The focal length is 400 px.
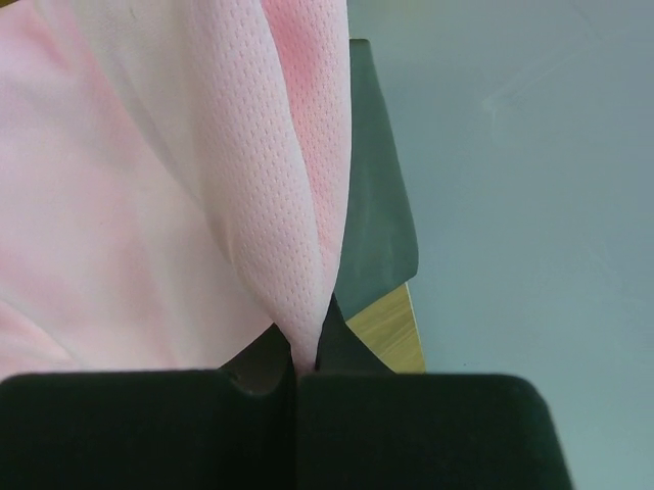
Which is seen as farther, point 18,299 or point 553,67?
point 553,67

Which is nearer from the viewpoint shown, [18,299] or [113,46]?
[113,46]

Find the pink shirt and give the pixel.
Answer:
(154, 204)

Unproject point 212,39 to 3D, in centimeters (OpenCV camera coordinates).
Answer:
(-2.5, -4.5, 8.6)

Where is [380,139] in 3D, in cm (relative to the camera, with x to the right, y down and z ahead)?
(3.9, -8.4, 31.1)

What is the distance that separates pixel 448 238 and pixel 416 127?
105 millimetres

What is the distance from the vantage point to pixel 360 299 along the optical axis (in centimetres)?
31.9

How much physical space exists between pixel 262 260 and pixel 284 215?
0.49 inches

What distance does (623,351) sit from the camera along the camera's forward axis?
0.288m

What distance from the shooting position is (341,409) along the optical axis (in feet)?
0.104

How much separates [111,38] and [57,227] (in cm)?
8.3

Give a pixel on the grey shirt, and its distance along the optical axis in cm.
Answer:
(373, 195), 31.5 cm

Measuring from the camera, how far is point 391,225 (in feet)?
1.078

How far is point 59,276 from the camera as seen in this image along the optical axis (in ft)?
0.569

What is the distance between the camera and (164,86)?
5.71 inches

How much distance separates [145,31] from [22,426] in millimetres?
145

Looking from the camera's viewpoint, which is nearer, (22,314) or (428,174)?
(22,314)

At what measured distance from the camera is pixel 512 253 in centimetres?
32.8

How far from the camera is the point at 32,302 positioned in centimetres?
17.2
